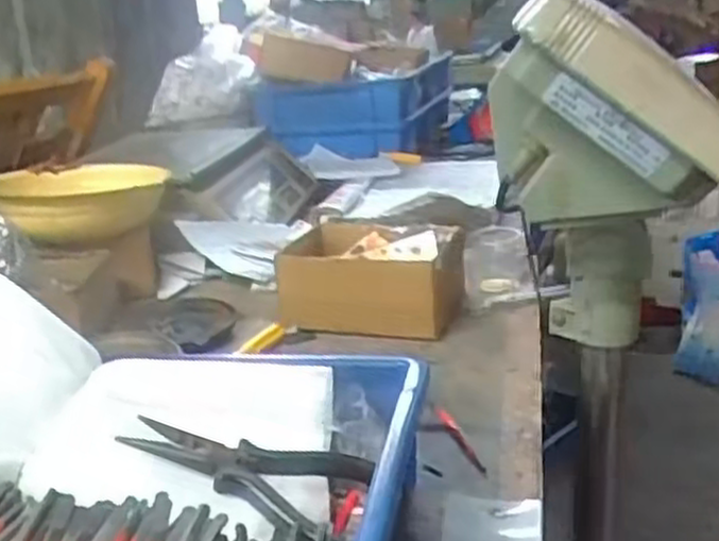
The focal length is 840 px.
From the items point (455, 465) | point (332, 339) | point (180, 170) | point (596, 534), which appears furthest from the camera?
point (596, 534)

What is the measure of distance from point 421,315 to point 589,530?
35.58 inches

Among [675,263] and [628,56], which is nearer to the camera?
[628,56]

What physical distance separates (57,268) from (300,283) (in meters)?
0.25

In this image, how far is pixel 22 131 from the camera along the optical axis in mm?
1048

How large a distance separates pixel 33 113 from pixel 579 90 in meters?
0.78

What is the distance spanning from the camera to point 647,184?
1.666 feet

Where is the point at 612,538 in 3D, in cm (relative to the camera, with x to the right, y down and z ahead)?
(42.0, 44.7, 141.2)

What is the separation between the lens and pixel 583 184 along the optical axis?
0.53m

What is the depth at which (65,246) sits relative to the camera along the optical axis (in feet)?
2.66

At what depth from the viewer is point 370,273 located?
2.255ft

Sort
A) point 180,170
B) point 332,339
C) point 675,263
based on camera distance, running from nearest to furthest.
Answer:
point 332,339 → point 180,170 → point 675,263

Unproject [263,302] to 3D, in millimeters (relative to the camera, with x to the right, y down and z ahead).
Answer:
(-95, 32, 822)

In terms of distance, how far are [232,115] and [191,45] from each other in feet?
0.44

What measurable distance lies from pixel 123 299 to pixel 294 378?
1.246 feet

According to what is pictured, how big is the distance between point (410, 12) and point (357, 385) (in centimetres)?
197.7

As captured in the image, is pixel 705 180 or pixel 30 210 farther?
pixel 30 210

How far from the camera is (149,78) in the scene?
53.74 inches

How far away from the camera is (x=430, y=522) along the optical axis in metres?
0.48

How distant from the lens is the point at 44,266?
0.77 metres

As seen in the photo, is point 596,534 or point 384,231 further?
point 596,534

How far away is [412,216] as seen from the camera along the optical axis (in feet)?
2.58

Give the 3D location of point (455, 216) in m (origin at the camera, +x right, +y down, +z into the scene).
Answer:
(0.087, -0.049, 0.776)
